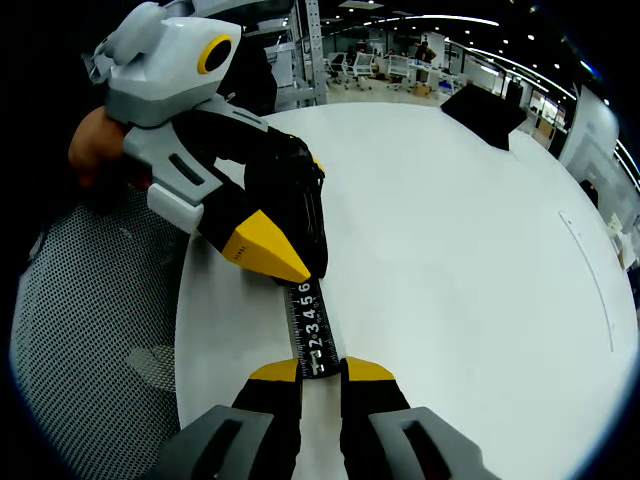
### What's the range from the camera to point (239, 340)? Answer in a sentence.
Measured from the camera, point (239, 340) is 13.4 centimetres away.

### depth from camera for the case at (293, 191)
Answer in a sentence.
Along the camera's viewing axis, the case at (293, 191) is 11.2 centimetres out.

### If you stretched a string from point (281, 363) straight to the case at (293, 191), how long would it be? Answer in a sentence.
The case at (293, 191) lies at a distance from point (281, 363) of about 8.9 centimetres.

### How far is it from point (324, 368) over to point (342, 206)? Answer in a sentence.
From point (324, 368) to point (342, 206) it is 14.1 centimetres.

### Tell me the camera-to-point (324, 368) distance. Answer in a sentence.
Seen from the camera, point (324, 368) lies at a depth of 10.7 centimetres.

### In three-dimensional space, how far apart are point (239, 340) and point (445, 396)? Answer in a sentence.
Going straight from point (239, 340) to point (445, 396) covers 14.9 centimetres.

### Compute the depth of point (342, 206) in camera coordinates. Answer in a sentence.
The camera is separated from point (342, 206) by 19.5 centimetres.

